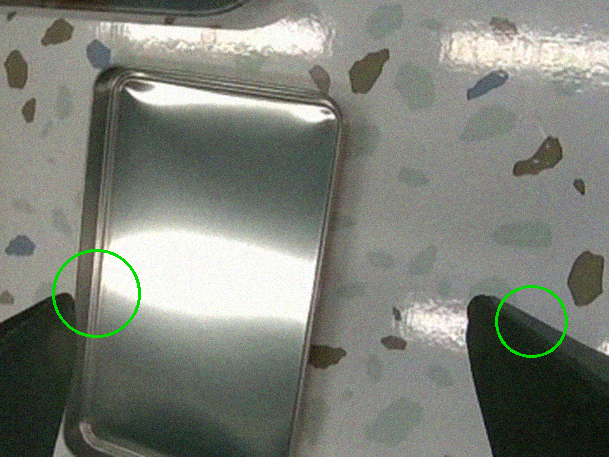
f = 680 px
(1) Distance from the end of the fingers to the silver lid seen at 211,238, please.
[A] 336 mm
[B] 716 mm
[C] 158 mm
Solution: [C] 158 mm
